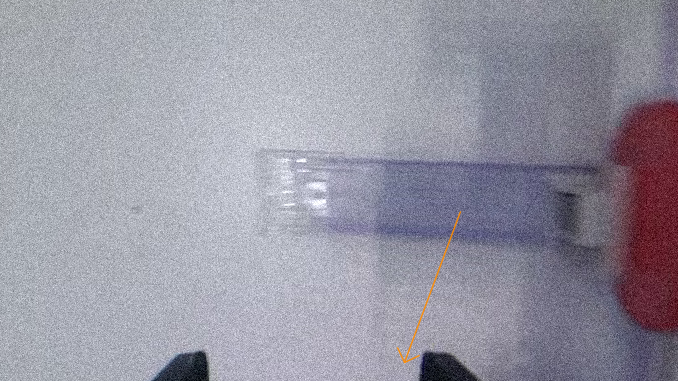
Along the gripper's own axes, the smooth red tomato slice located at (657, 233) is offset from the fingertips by 11.1 cm right, 0.1 cm up and 7.6 cm forward.
